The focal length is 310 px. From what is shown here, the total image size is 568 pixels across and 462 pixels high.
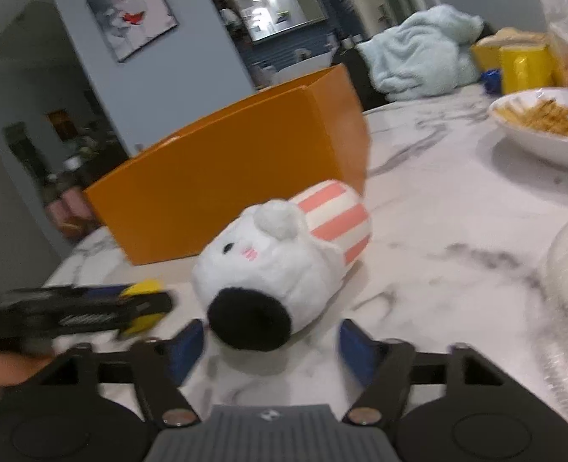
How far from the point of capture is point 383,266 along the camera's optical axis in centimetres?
19.3

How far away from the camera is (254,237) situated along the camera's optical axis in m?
0.136

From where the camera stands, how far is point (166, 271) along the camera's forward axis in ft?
1.024

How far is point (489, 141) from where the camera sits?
28.3cm

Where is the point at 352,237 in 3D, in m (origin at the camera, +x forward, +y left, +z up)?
(0.152, -0.033, -0.003)

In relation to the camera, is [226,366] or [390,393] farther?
[226,366]

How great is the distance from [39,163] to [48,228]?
678 millimetres

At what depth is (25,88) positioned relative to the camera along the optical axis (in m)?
2.166

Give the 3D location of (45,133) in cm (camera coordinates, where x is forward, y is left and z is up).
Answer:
(243.0, 240.7, 104.3)

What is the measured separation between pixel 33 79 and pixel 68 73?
659mm

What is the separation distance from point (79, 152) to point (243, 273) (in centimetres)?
335.6

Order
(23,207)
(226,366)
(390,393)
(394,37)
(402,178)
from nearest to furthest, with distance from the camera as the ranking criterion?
(390,393) < (226,366) < (402,178) < (394,37) < (23,207)

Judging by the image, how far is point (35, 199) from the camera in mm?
2160

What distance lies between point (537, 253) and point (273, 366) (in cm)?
16.8

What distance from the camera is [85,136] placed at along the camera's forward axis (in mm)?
3031

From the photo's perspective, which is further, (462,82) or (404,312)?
(462,82)

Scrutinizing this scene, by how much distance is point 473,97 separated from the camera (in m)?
0.436
